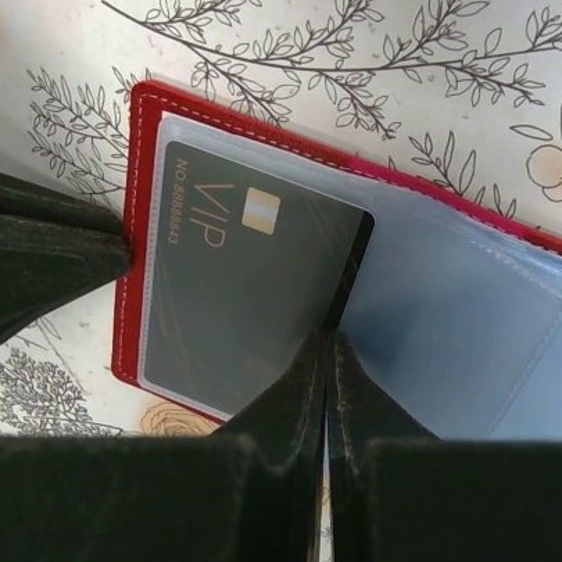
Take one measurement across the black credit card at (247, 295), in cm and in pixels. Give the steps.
Real size: about 5.7 cm
Opposite edges: (152, 261), (333, 327)
Size in the image = sqrt((333 - 152)^2 + (327 - 261)^2) = 193 px
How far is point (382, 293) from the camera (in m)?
0.141
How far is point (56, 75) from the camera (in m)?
0.144
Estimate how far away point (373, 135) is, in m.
0.127
